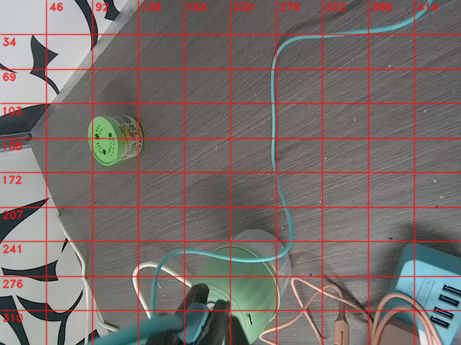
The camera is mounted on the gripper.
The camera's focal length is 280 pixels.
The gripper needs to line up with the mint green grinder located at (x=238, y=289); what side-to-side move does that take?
To line the gripper up with the mint green grinder located at (x=238, y=289), it needs to move 2.2 cm right.
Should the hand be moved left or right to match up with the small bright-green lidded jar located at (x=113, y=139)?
With the gripper as reference, the small bright-green lidded jar located at (x=113, y=139) sits to the left.
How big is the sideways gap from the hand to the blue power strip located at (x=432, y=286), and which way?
The lateral offset of the blue power strip located at (x=432, y=286) from the gripper fingertips is 18.4 cm right.
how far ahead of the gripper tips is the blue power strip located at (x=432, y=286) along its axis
Ignoring sideways offset, the blue power strip located at (x=432, y=286) is ahead of the fingertips along the gripper's axis by 10.9 cm.
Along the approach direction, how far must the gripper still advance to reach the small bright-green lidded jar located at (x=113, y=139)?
Along where the gripper points, the separation between its tips and the small bright-green lidded jar located at (x=113, y=139) is 30.6 cm.
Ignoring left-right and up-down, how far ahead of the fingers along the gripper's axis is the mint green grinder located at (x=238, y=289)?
The forward offset of the mint green grinder located at (x=238, y=289) from the gripper's fingertips along the tool axis is 12.0 cm.
